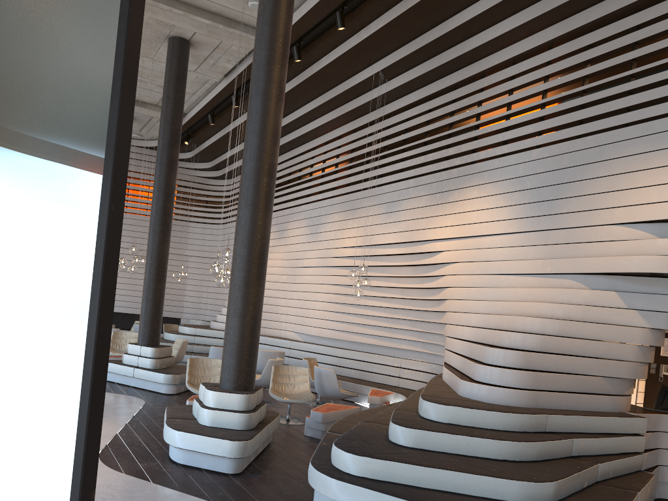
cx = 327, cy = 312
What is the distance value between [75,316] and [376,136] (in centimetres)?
995

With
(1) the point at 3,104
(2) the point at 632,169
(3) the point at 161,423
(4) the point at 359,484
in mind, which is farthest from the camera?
(3) the point at 161,423

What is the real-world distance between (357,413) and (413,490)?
3076 mm

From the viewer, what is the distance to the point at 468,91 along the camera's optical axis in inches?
335

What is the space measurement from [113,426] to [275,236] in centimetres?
806

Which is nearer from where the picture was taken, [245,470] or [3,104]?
[3,104]

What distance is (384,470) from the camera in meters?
4.41

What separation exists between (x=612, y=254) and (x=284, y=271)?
27.0ft

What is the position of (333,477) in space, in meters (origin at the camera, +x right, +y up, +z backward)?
(0.04, -1.27, -4.43)

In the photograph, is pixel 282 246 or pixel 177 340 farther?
pixel 282 246

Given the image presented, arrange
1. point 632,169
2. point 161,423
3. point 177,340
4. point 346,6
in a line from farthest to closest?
point 177,340 → point 346,6 → point 161,423 → point 632,169

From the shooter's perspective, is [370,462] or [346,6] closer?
[370,462]

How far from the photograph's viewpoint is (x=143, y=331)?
9.82 m

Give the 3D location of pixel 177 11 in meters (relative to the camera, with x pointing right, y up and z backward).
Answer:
(-2.32, 4.67, -8.92)

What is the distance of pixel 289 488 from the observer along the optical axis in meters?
5.21

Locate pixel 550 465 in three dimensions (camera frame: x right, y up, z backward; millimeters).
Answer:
(1857, -1269, -4778)

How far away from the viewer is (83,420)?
4.25 feet

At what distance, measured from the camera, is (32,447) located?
1.37 metres

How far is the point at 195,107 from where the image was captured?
44.8 ft

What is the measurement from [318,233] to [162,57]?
4.46 m

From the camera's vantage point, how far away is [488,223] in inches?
307

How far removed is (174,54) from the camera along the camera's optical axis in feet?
32.1

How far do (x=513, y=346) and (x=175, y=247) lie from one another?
1379 centimetres
